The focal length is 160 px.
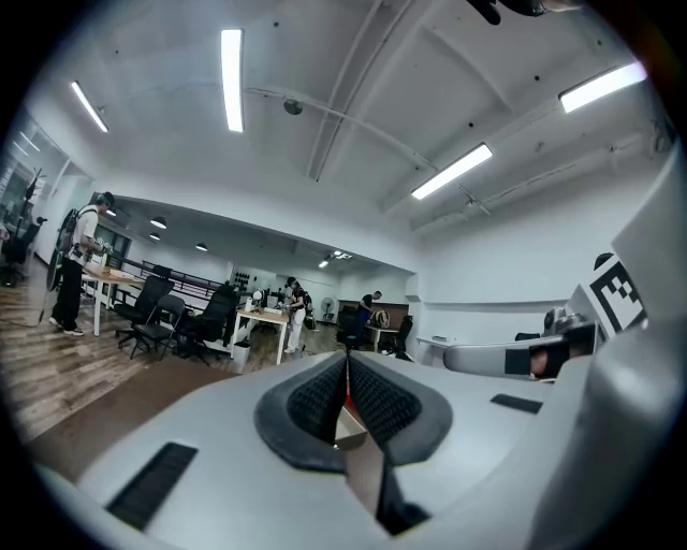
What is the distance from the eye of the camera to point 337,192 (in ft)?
9.712

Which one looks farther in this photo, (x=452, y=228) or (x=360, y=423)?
(x=452, y=228)

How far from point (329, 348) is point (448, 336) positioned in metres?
2.659

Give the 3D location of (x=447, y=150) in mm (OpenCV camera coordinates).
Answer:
(1449, -1751, 1732)

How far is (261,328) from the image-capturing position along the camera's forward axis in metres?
4.180

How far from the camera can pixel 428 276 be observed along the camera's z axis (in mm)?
3314

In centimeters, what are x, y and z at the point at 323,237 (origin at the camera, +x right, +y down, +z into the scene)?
(-35.9, -63.3, 274.2)

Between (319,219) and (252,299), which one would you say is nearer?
(252,299)

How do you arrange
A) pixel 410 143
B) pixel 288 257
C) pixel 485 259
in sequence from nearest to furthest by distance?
pixel 410 143, pixel 485 259, pixel 288 257

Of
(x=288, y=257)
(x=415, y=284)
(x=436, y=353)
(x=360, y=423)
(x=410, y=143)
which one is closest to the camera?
(x=360, y=423)

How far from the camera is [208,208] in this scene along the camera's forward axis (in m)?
2.084

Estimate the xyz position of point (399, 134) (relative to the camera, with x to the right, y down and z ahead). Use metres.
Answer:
(0.749, -1.894, 1.729)

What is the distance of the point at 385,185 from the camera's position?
2742mm

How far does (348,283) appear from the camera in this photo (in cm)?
546.6

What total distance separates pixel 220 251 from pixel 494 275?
649.2 centimetres

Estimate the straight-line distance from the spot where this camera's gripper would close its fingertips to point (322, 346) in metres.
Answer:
4.141

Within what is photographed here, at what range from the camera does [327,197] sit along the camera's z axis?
9.432 ft

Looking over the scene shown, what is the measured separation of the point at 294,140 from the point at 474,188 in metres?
3.056

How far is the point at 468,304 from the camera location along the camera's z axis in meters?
2.443

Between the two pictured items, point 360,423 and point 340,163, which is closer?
point 360,423

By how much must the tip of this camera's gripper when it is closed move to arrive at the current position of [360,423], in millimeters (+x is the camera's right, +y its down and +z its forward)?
(42, 426, 300)

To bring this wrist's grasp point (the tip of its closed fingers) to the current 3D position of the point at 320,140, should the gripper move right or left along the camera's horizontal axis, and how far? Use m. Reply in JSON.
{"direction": "left", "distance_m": 0.369}

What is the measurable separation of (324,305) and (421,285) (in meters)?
3.042

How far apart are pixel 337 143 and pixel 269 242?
11.861 ft

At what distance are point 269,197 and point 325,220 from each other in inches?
41.69

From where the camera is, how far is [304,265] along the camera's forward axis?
16.783ft

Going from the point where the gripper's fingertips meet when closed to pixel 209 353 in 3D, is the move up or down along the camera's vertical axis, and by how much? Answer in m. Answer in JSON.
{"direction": "down", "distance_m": 1.086}
